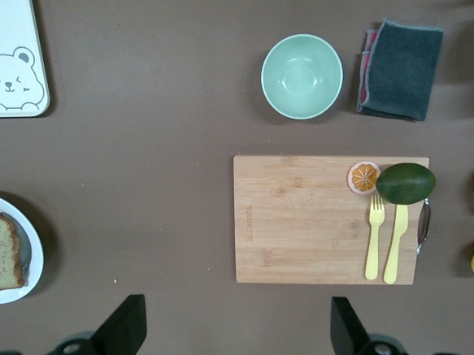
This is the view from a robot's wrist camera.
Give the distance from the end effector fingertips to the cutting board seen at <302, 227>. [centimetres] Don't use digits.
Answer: Forty-one centimetres
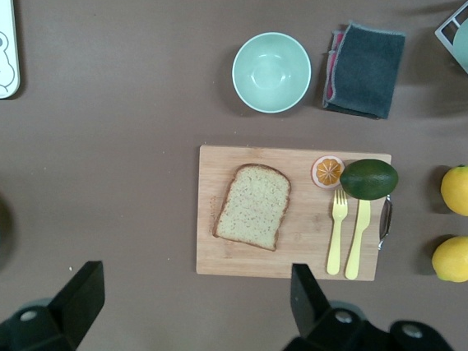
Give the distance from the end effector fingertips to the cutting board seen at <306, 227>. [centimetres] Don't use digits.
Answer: Forty-four centimetres
